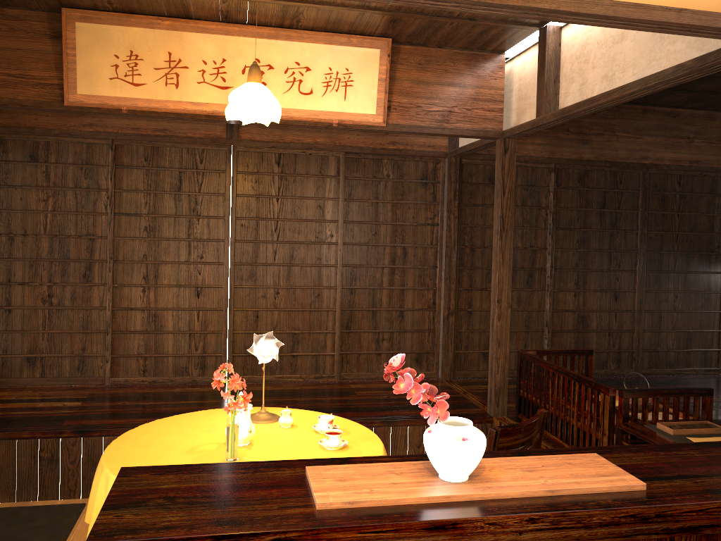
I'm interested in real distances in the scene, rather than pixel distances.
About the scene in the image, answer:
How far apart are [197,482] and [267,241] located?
3556 mm

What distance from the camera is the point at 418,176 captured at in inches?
221

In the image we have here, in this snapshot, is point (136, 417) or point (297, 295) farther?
point (297, 295)

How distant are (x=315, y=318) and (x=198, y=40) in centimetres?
249

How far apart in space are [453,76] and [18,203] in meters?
3.52

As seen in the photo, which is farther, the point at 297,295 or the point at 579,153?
the point at 579,153

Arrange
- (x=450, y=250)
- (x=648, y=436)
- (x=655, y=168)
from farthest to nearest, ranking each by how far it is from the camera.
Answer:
(x=655, y=168) > (x=450, y=250) > (x=648, y=436)

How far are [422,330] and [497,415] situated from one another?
1.30 m

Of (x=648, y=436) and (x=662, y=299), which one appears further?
(x=662, y=299)

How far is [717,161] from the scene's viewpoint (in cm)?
614

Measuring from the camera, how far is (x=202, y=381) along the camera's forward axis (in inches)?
206

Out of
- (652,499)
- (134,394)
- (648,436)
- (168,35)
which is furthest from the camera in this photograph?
(134,394)

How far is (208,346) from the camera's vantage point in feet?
17.2

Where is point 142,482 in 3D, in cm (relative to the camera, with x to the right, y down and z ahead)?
(-64, 67, 183)

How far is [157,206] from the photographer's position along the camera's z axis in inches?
202

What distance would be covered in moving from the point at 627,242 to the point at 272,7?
4.08 meters

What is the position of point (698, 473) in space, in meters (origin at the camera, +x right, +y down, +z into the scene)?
(1.10, 0.72, 2.03)

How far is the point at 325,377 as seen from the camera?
17.8 feet

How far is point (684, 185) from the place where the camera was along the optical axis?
610 centimetres

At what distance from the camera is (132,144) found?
506cm

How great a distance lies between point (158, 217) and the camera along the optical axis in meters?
5.13

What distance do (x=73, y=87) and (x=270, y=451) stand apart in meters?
2.54

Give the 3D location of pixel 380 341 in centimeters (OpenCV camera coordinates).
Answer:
(18, 80, 558)
